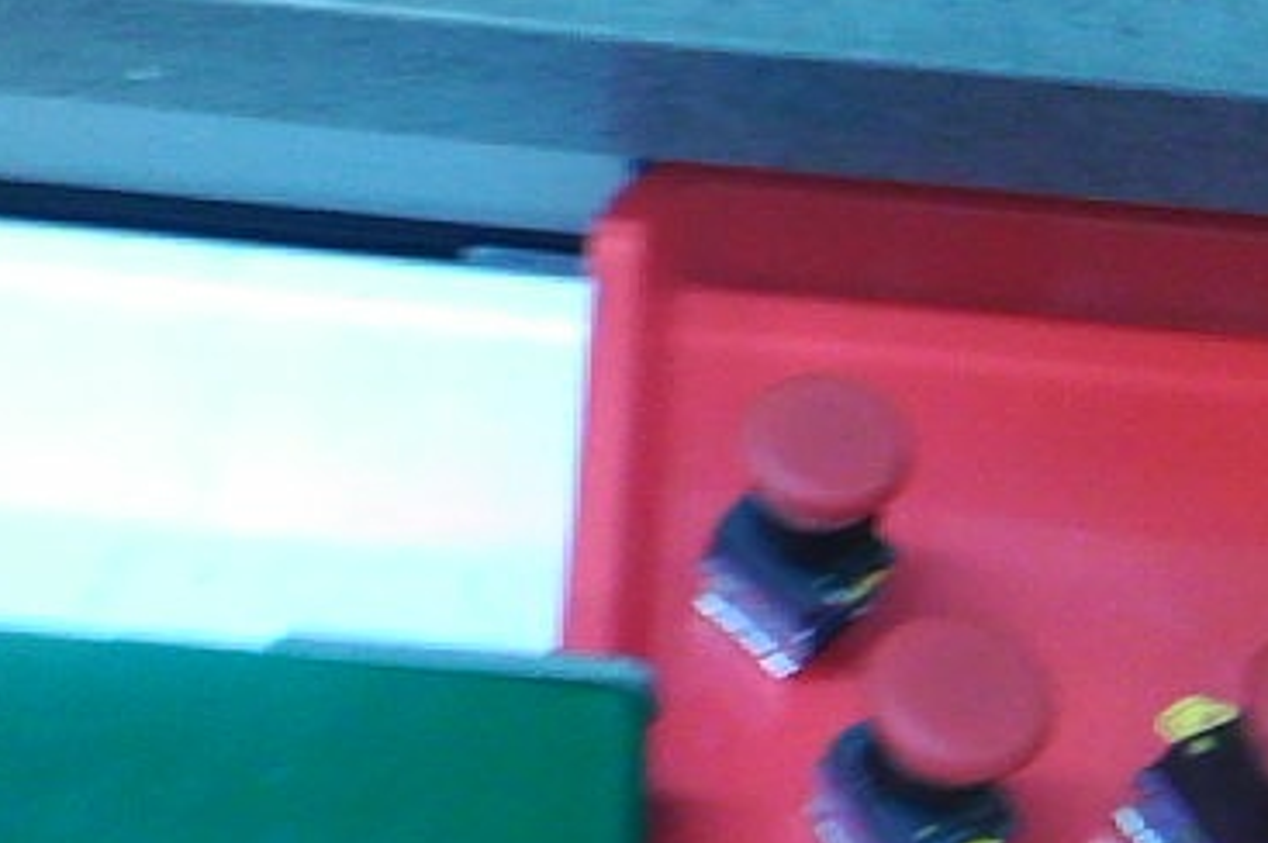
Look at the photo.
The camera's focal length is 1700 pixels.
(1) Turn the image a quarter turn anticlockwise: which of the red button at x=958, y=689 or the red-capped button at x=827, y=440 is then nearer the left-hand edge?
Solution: the red-capped button
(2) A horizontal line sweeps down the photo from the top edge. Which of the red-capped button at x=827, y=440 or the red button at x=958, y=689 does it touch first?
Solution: the red-capped button
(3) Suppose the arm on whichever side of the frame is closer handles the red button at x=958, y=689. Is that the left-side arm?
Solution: no
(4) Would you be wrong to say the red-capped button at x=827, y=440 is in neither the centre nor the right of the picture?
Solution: yes
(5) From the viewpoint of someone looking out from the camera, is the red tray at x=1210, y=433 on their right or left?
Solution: right
